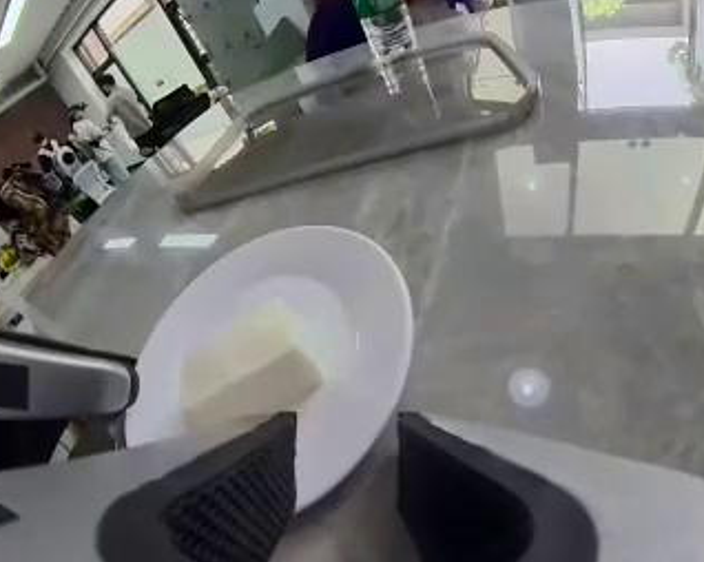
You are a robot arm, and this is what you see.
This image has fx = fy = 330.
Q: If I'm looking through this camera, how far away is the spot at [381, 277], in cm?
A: 13.7
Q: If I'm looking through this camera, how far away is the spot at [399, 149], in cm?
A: 22.6
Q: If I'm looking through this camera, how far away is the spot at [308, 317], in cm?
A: 14.6
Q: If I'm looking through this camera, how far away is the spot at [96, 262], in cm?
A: 34.3
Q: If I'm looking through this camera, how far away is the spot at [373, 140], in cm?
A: 25.7
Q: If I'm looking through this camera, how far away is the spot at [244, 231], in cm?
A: 24.2
